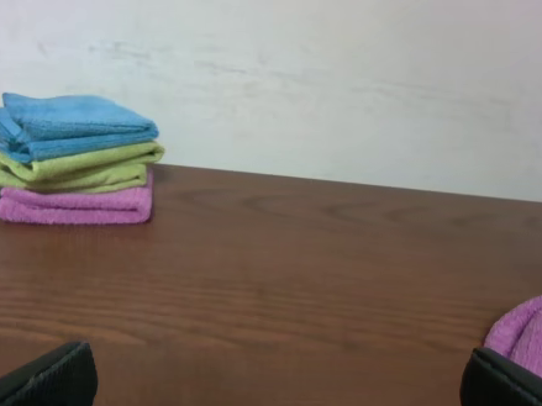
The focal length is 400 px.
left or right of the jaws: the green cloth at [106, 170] left
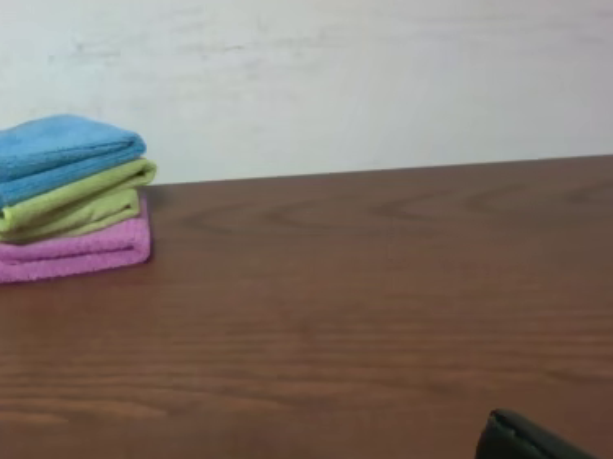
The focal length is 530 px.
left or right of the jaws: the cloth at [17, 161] left
